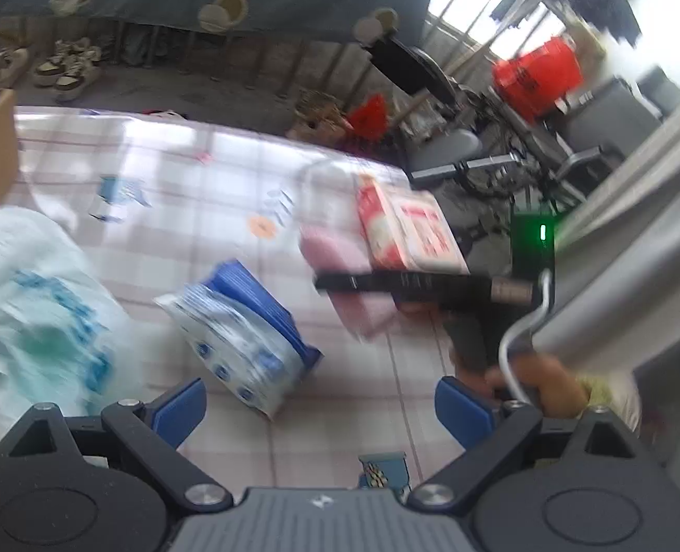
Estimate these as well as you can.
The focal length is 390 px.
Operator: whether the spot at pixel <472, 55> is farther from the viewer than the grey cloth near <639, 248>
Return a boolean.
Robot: True
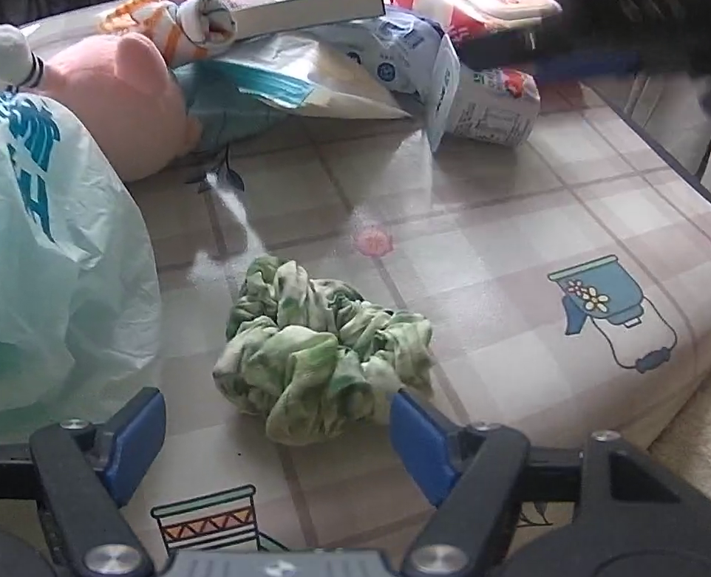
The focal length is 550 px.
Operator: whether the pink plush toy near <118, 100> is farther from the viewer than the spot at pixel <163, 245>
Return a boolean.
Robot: False
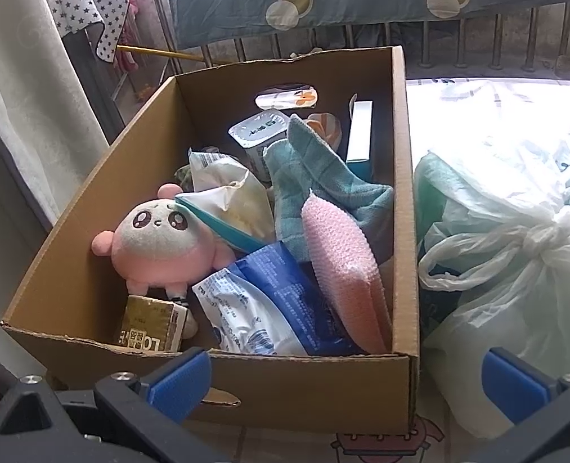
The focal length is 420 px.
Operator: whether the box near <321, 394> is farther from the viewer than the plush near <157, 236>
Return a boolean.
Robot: False
